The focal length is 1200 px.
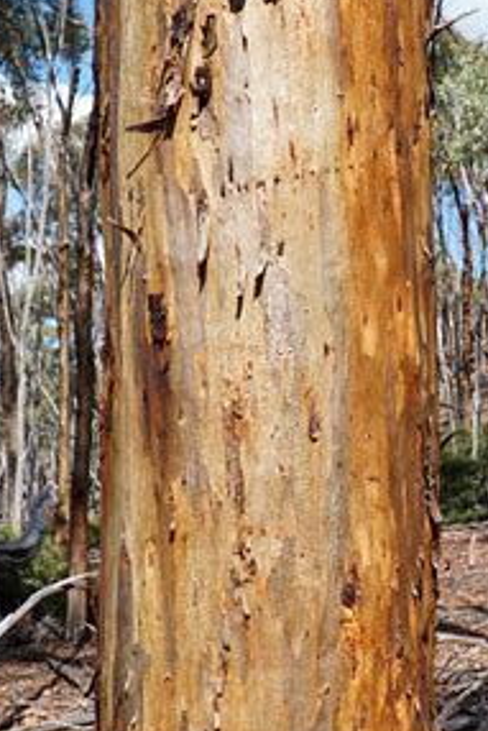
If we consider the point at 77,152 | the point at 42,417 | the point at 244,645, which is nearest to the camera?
the point at 244,645

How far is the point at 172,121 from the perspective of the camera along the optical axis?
110 cm

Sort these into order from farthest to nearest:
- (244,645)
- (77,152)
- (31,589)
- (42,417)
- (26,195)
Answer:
(42,417), (77,152), (26,195), (31,589), (244,645)

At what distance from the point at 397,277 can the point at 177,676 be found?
1.34ft

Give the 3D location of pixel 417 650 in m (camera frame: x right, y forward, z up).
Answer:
(0.16, 1.09, -0.27)

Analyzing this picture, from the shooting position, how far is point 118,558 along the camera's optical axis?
110 centimetres

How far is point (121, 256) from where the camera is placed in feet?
3.72

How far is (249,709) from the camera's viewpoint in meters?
1.01

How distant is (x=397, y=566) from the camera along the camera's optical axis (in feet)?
3.51

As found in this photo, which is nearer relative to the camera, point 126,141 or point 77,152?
point 126,141

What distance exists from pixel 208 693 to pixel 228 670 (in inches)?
1.1

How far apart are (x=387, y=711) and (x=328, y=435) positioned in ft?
0.83

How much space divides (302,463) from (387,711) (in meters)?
0.24

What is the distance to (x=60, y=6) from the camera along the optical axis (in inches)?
689

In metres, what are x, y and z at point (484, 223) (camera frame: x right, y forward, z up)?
(4.58, 22.85, 2.68)

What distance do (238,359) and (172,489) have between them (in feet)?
0.43

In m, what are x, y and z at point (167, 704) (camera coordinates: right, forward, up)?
(-0.07, 1.04, -0.30)

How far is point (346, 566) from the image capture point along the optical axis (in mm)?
1034

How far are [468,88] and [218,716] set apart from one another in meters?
16.2

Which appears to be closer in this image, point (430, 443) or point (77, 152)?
point (430, 443)

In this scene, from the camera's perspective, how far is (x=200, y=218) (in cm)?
108

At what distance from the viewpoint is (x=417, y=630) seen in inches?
43.0

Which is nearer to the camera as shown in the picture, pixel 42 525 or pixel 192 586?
pixel 192 586
